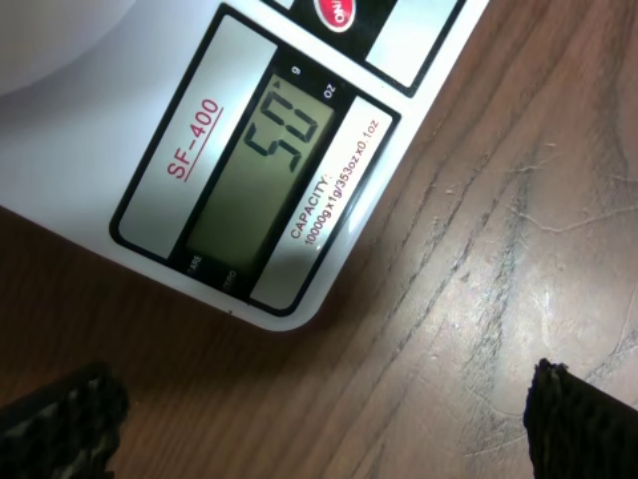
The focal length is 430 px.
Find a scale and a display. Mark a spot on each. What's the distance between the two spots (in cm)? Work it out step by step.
Scale: at (201, 152), depth ≈ 11.7 cm
Display: at (287, 124), depth ≈ 12.0 cm
Gap across the image ≈ 2.5 cm
Depth gap = 12.0 − 11.7 = 0.3 cm
Distance = √(gap across the image² + depth gap²) = √(2.5² + 0.3²) = 2.5 cm
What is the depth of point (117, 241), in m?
0.118
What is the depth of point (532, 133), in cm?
14.5
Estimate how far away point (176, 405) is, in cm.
14.7
